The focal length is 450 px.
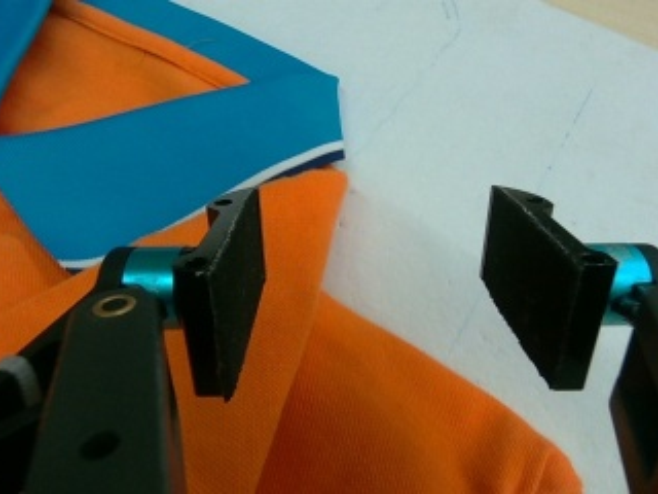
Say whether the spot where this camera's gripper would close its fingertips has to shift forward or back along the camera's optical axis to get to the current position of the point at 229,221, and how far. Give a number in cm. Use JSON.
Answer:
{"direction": "back", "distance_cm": 2.4}

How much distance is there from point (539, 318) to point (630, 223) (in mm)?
122

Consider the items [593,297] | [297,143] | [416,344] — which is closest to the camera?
[593,297]

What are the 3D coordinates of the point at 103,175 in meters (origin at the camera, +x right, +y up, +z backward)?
(-0.075, 0.024, -0.151)

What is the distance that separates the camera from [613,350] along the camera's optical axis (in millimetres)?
153

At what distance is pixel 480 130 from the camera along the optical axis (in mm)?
196

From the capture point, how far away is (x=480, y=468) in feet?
0.395

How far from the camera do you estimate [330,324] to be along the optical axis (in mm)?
138

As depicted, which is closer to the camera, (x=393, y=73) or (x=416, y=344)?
(x=416, y=344)

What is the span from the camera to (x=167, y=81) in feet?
0.657

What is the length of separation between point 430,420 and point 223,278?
81 mm

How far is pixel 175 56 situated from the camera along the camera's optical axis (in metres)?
0.202

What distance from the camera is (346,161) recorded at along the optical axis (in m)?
0.188

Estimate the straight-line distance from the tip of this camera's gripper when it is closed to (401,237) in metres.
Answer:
0.063

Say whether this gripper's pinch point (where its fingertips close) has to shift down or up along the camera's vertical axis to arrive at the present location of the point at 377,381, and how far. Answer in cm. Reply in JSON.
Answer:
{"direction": "down", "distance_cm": 3.4}

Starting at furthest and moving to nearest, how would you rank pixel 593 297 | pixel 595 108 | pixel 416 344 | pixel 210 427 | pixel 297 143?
pixel 595 108
pixel 297 143
pixel 416 344
pixel 210 427
pixel 593 297

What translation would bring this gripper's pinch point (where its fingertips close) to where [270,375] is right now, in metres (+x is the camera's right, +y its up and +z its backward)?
(-0.027, -0.029, -0.011)

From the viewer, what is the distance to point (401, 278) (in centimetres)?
16.5

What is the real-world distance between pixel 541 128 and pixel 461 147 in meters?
0.040

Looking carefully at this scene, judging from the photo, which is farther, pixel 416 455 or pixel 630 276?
pixel 416 455

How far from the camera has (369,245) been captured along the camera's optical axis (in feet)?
0.559

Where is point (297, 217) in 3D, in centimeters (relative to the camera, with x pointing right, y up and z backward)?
(-1.0, 1.0, -14.7)

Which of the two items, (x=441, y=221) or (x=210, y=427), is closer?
(x=210, y=427)

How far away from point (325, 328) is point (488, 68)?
15.6 centimetres

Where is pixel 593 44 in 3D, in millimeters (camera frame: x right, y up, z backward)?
(135, 104, -224)

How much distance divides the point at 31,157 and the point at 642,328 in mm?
176

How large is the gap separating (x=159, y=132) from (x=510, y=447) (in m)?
0.154
